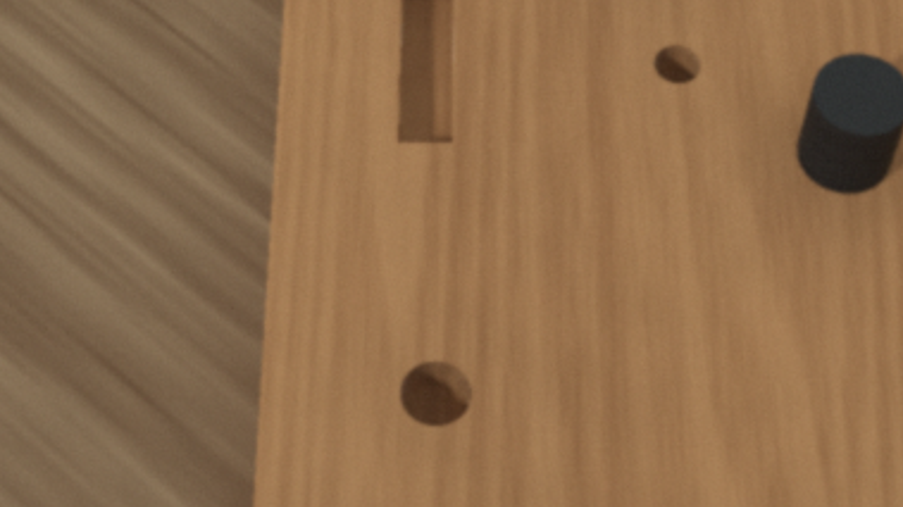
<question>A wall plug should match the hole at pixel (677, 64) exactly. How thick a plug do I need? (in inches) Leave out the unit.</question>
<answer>0.2</answer>
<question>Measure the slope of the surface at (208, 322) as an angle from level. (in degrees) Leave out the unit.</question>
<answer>0</answer>
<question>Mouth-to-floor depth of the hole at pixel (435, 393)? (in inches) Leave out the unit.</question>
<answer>0.2</answer>
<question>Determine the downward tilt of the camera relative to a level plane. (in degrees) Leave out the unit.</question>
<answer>60</answer>
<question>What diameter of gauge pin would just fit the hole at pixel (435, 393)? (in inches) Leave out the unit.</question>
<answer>0.3</answer>
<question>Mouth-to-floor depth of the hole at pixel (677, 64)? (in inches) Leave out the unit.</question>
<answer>0.2</answer>
